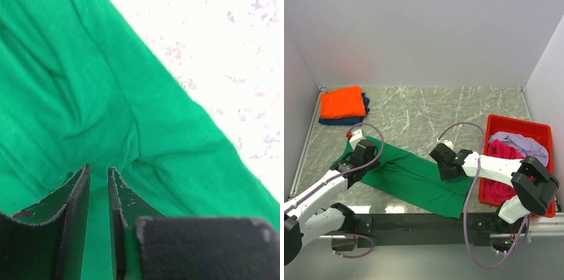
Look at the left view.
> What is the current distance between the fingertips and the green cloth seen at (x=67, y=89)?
8.2 cm
